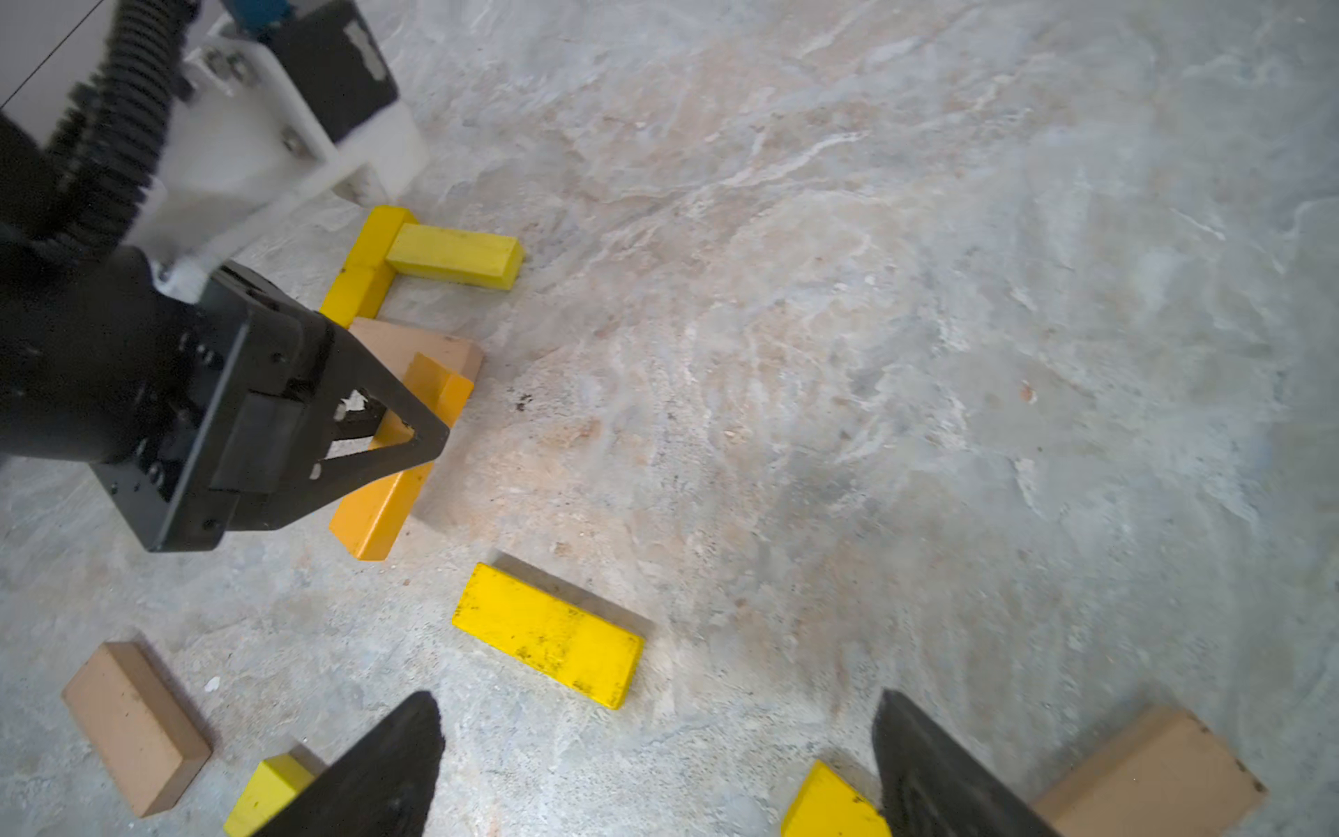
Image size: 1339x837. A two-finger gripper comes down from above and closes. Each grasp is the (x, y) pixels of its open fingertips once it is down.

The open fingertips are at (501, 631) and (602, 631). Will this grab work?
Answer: No

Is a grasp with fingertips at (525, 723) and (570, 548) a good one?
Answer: Yes

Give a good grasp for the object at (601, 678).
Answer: [[527, 690], [572, 575]]

